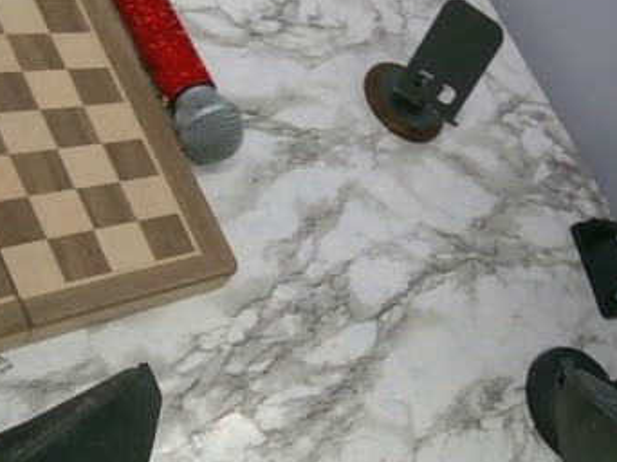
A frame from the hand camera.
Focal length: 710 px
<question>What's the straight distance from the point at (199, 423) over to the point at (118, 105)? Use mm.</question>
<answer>It comes to 231mm.</answer>
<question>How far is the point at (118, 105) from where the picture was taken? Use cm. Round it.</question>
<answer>Maybe 53cm.</answer>
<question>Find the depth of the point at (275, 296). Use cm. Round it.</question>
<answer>The camera is 54cm from the point at (275, 296).</answer>
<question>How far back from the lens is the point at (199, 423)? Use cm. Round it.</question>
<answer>Approximately 46cm.</answer>
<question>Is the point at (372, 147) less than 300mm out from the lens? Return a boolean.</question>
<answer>false</answer>
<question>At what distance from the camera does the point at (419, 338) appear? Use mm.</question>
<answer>It's about 582mm away.</answer>
